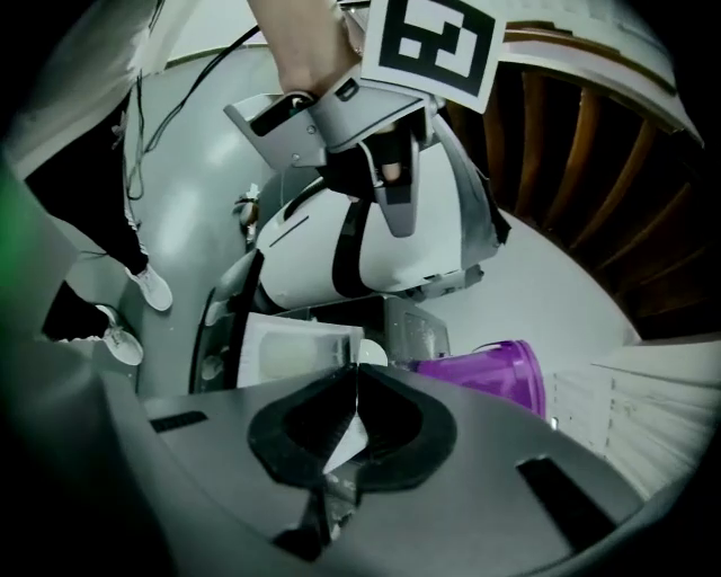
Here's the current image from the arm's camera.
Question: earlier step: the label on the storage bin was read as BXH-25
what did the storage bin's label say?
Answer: the storage bin's label said BXH-25.

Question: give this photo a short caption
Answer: gripper view over a cluttered workspace

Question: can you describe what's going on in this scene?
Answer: a fisheye camera looks out over a gripper's dark jaws, with someone's hand holding another grey gripper device that has a black and white marker on it. there's a big white and black object in the middle, some containers in front of it, and wooden slats off to the right. another person in dark trousers and white shoes is standing on the left.

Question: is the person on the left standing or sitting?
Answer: standing up

Question: Tell me the distance between the camera and the purple bucket @ column 484, row 375. Answer in cm. Leave out the unit.
Answer: 17.1

